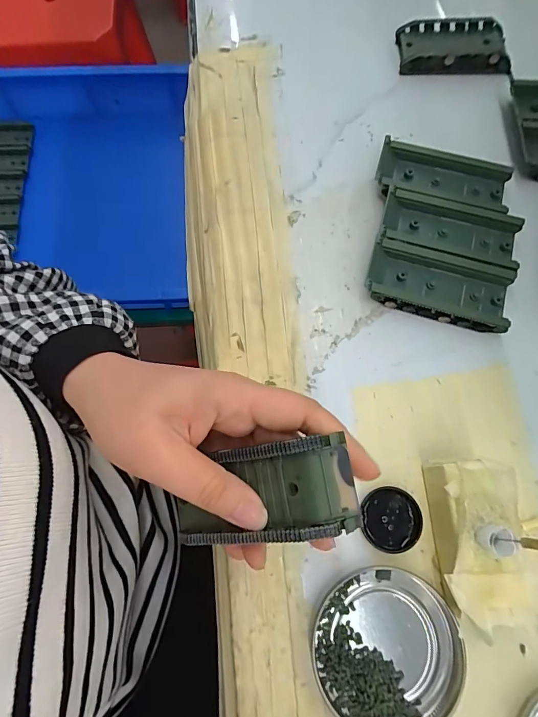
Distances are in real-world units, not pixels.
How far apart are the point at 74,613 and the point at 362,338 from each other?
0.222 meters

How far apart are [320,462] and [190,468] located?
58 millimetres

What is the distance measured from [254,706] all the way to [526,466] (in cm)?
21.0

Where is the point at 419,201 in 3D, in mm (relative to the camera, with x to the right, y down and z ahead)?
(110, -115, 288)

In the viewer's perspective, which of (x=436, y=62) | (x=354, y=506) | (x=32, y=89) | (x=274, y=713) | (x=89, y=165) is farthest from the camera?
(x=89, y=165)

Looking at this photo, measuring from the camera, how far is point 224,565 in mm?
228

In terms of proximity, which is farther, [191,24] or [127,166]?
[127,166]

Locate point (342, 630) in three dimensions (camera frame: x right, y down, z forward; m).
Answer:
(0.041, 0.152, 0.219)

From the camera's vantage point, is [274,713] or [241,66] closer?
[274,713]

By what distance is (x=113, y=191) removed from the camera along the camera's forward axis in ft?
2.437

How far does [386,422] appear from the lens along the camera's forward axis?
0.254 metres

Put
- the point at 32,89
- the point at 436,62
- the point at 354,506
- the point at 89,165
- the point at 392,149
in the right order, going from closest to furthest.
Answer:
the point at 354,506 < the point at 392,149 < the point at 436,62 < the point at 32,89 < the point at 89,165

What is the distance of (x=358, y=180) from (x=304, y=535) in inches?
10.49

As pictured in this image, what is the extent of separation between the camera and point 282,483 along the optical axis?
0.182 metres

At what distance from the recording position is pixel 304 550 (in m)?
0.230

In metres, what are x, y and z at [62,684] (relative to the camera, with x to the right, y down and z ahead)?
(-0.088, 0.139, 0.168)

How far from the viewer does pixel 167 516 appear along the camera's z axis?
358 millimetres

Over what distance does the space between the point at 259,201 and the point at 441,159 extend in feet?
0.463

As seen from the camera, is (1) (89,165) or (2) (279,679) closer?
(2) (279,679)

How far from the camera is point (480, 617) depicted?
0.630 ft

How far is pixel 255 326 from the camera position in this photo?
0.886ft

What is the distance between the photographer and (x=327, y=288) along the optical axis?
28.2cm

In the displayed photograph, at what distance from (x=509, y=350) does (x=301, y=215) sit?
0.176m
